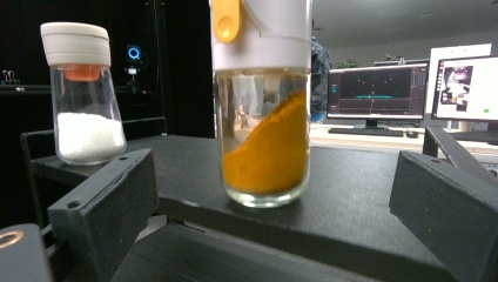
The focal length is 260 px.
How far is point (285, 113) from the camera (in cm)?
13.7
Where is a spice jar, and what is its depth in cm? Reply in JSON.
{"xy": [91, 141], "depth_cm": 24.4}
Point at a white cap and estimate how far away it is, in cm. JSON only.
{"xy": [75, 41], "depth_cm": 22.9}
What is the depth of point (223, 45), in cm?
13.4
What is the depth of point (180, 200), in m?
0.17
